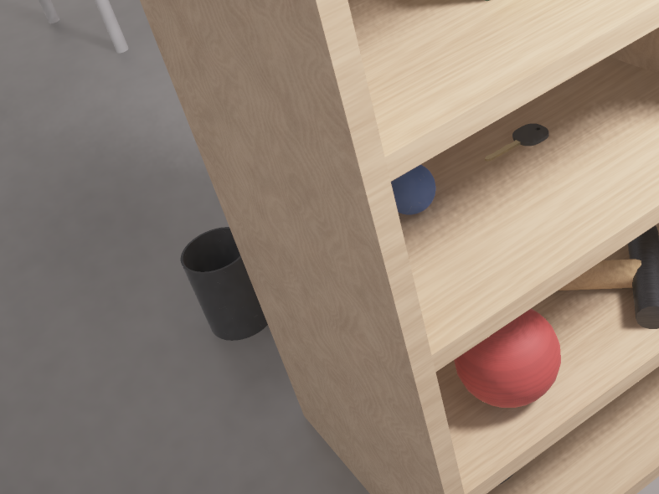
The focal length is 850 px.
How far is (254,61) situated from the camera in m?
0.489

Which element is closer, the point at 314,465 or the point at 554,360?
the point at 554,360

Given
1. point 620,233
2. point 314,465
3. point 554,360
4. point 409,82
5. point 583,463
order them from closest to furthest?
point 409,82 → point 620,233 → point 554,360 → point 583,463 → point 314,465

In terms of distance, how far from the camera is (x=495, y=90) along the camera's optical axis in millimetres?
464

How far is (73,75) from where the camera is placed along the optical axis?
185.3 centimetres

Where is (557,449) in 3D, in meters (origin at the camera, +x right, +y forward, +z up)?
(0.218, 0.811, -0.194)

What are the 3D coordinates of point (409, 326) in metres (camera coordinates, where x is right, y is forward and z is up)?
(0.048, 0.507, -0.047)

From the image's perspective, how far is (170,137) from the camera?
59.93 inches

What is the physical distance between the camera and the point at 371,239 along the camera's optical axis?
0.471 m

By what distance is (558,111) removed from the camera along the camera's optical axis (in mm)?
708

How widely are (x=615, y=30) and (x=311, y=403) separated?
0.510 m

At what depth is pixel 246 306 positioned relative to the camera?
103.5cm

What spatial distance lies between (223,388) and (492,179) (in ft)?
1.579

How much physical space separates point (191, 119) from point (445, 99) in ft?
0.934

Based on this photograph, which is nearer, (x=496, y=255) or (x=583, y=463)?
(x=496, y=255)

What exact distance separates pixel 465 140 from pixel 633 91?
0.475 feet

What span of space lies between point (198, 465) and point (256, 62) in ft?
1.851

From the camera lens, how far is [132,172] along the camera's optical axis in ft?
4.783

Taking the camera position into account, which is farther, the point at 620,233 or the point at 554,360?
the point at 554,360

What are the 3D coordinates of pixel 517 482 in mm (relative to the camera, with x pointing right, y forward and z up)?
(176, 793, -221)

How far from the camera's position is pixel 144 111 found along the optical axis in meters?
1.630

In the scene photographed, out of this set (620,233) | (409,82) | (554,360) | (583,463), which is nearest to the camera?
(409,82)

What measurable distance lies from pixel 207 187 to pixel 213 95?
77.0 cm
